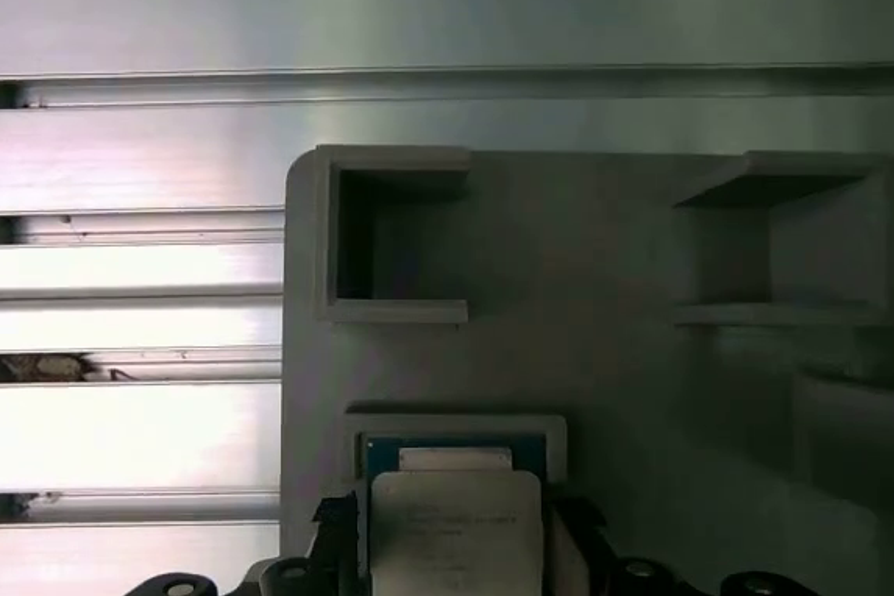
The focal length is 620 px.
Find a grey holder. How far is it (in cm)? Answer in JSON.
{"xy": [787, 234], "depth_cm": 16.2}
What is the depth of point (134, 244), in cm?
17.8
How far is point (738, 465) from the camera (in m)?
0.169
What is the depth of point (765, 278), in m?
0.170
